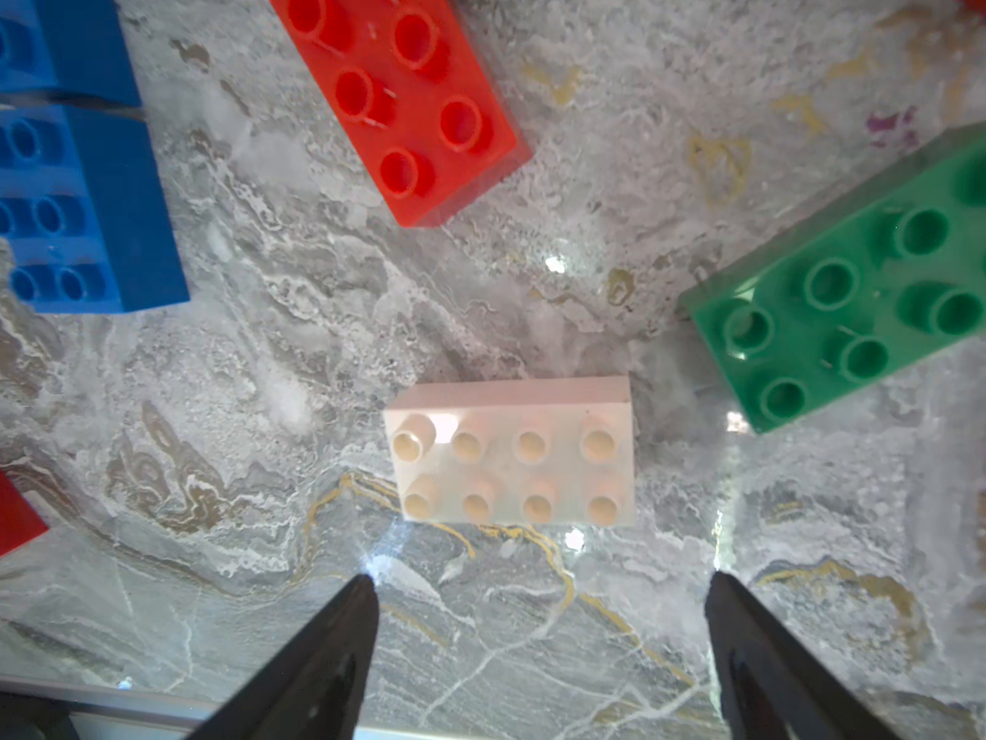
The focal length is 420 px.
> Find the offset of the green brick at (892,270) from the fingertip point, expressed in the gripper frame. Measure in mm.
67 mm right / 67 mm up / 17 mm forward.
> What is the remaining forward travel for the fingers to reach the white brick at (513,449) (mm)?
About 21 mm.
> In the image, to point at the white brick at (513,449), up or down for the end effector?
Up.
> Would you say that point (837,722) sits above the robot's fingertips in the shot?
No.
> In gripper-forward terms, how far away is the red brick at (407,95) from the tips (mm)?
About 37 mm.
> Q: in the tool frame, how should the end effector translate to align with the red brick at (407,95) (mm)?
28 mm left / 96 mm up.
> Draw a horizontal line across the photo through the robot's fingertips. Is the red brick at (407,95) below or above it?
Above.
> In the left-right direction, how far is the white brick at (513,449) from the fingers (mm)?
7 mm left.
